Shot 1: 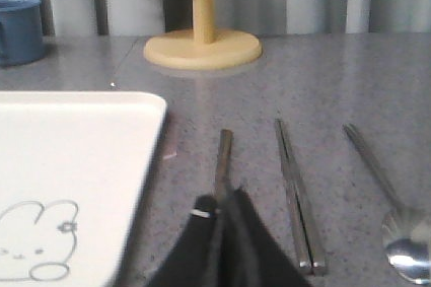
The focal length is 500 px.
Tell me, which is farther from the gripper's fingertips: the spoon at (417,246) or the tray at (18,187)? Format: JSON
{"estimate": "tray"}
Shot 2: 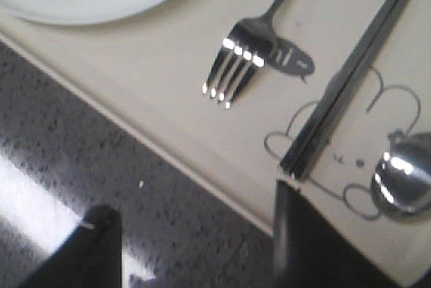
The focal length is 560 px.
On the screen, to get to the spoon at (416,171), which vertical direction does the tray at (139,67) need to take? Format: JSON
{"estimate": "down"}
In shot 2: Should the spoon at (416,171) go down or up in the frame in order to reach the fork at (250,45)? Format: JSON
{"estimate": "up"}
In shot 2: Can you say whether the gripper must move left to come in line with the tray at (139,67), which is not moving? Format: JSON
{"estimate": true}
